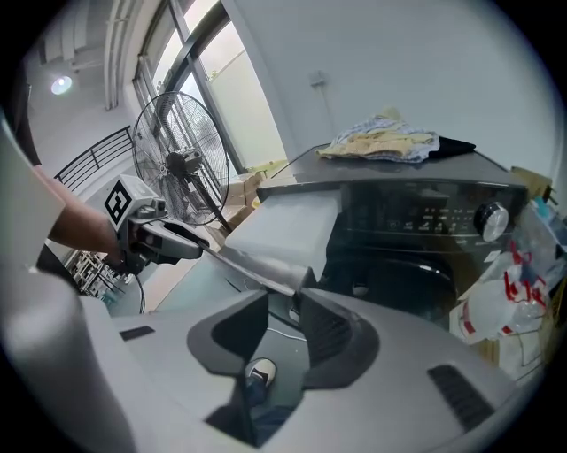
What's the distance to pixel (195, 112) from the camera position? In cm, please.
~140 cm.
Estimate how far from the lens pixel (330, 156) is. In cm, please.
~31 cm.
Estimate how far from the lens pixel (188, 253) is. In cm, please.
~18 cm.
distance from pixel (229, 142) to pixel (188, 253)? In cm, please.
~187 cm.
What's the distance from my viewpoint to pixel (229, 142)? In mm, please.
~1540 mm.
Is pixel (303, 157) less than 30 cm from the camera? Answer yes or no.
No.
